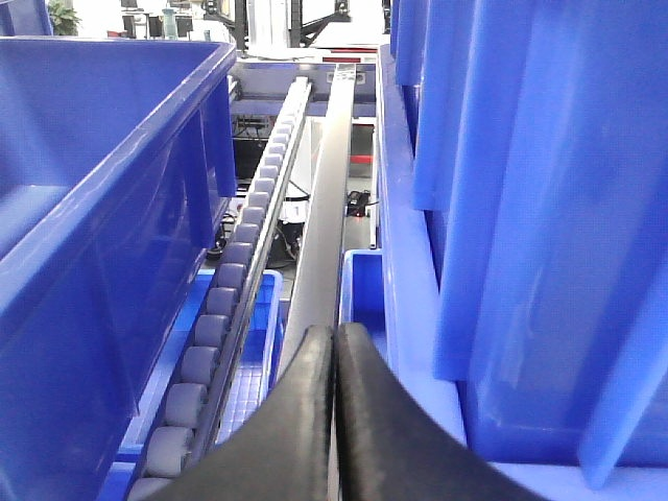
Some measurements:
* **distance to point (390, 337) minus distance to point (389, 392):** 11.5 centimeters
* **point (664, 383) camera depth:** 11.4 centimeters
* **point (439, 104) depth value:** 22.0 centimeters
* **depth of point (633, 256):** 10.1 centimeters
* **larger camera distance point (105, 280) or point (473, 293):** point (105, 280)
